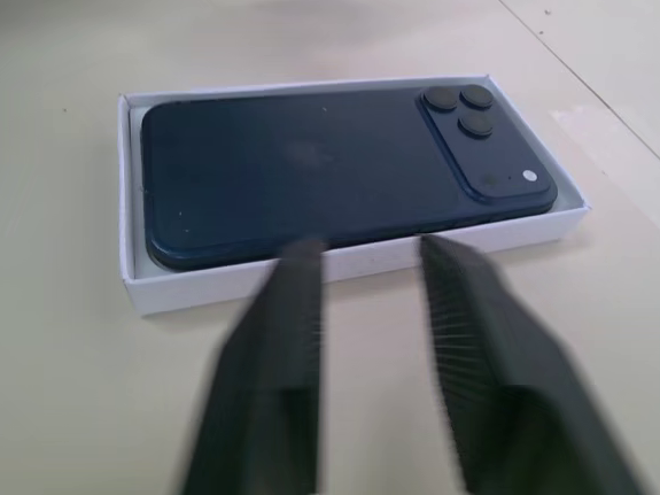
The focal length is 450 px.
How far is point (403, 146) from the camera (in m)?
0.186
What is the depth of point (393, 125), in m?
0.192
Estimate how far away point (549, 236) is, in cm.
19.4
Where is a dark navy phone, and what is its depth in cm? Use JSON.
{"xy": [476, 176], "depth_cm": 18.1}
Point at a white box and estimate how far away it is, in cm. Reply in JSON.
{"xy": [157, 288], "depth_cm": 13.6}
